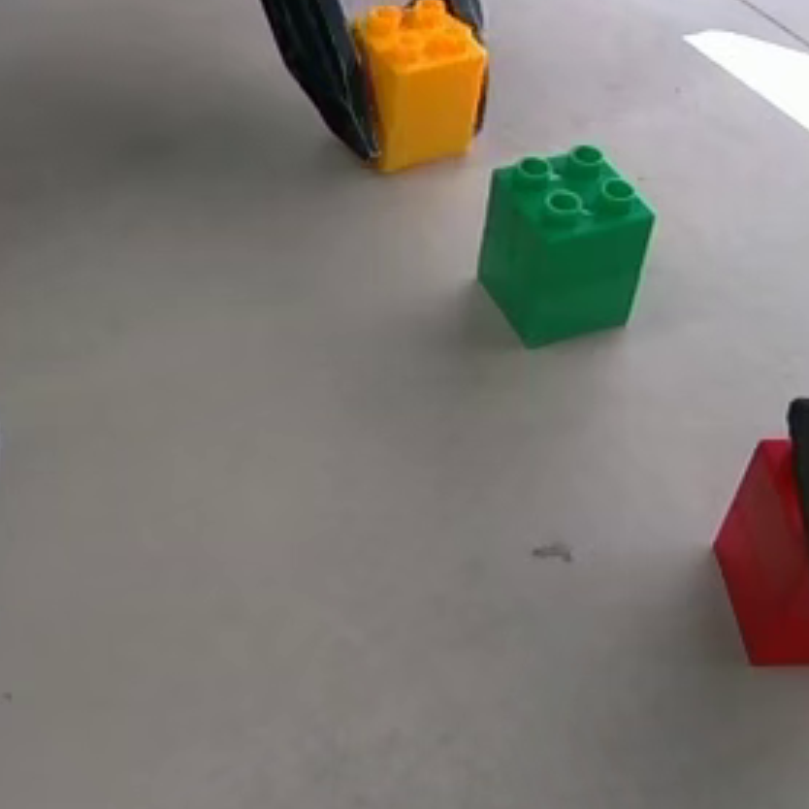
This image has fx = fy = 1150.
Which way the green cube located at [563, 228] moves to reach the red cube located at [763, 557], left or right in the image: right.
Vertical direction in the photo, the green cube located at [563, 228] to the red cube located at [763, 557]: down.
